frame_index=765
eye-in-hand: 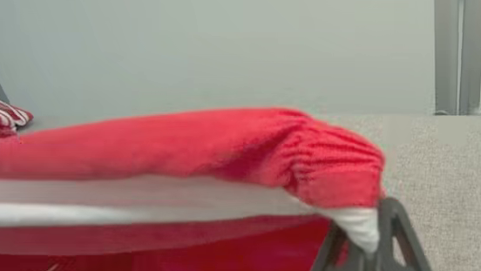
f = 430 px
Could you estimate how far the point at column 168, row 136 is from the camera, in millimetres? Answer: Close to 116 mm.
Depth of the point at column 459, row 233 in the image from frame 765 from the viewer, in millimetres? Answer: That's 232 mm.
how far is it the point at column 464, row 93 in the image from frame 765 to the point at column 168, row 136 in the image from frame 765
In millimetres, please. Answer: 653 mm or so.
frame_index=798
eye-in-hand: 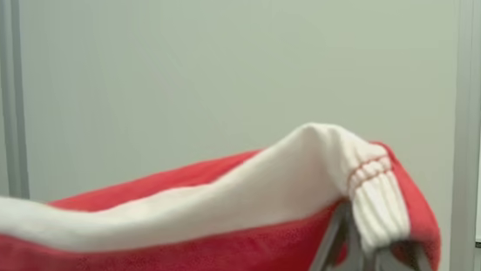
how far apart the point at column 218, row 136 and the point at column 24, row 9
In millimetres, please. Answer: About 535 mm.
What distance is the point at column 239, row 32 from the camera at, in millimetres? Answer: Around 736 mm.
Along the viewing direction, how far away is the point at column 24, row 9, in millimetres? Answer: Approximately 1035 mm.
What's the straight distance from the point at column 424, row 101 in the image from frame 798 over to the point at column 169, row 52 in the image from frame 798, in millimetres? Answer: 460 mm or so.
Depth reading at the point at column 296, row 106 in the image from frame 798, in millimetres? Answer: It's 685 mm away.
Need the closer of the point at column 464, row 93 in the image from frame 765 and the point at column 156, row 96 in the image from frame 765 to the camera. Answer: Pretty sure it's the point at column 464, row 93 in the image from frame 765.
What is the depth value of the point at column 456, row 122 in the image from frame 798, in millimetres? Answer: Its depth is about 545 mm.
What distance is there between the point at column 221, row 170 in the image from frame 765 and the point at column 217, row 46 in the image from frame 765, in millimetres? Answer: They're about 731 mm apart.
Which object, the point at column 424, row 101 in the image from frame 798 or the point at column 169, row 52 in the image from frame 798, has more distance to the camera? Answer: The point at column 169, row 52 in the image from frame 798, I'd say.
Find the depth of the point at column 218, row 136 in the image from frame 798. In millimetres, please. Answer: About 781 mm from the camera.
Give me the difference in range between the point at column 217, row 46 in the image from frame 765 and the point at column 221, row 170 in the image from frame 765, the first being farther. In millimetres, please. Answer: About 712 mm.
